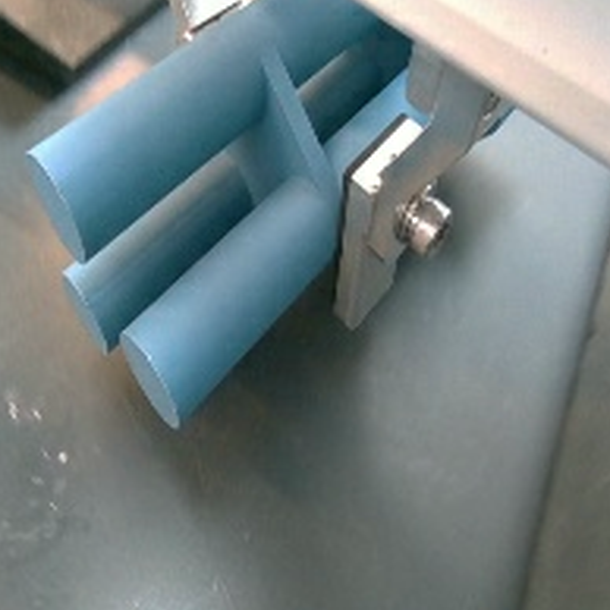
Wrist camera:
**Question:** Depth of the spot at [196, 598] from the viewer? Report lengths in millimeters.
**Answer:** 112 millimeters

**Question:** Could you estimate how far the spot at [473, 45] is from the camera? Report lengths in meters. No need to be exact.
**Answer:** 0.07 meters

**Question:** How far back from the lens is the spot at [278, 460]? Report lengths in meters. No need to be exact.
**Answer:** 0.13 meters

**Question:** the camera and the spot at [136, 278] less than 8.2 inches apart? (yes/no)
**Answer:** yes

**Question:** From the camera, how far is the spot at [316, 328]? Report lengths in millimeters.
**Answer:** 153 millimeters

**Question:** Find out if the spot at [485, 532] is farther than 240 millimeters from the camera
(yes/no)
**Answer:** no

